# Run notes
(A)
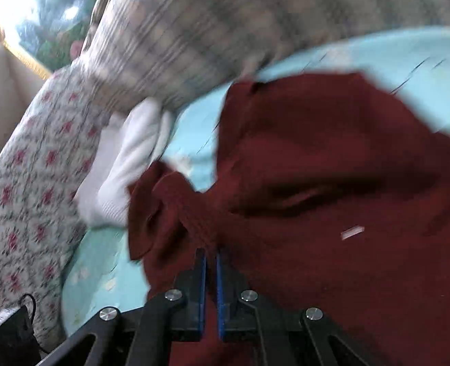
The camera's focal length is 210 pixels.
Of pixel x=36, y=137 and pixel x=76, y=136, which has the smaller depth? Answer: pixel x=36, y=137
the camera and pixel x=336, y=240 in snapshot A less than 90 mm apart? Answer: no
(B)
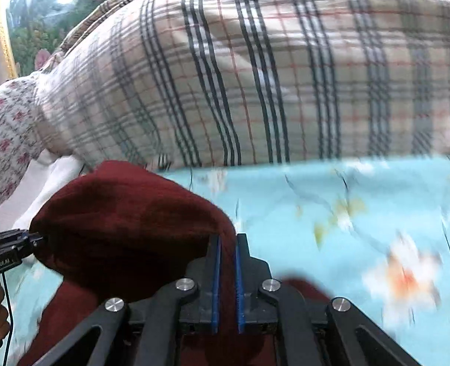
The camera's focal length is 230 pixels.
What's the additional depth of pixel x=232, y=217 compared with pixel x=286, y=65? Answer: 66 mm
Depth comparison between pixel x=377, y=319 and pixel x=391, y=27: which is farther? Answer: pixel x=391, y=27
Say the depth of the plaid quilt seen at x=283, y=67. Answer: 270 mm
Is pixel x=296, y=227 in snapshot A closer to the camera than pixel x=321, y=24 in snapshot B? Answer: yes
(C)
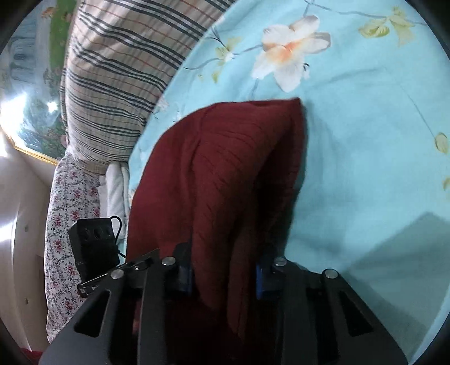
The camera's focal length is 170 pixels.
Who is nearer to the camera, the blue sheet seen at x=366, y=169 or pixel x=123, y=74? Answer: the blue sheet seen at x=366, y=169
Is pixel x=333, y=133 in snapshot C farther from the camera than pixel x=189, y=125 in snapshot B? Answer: no
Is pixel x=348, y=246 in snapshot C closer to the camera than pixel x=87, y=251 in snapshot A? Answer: yes
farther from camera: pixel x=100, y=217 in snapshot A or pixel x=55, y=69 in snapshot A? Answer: pixel x=55, y=69 in snapshot A
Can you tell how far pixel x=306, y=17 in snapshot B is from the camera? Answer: 231 mm
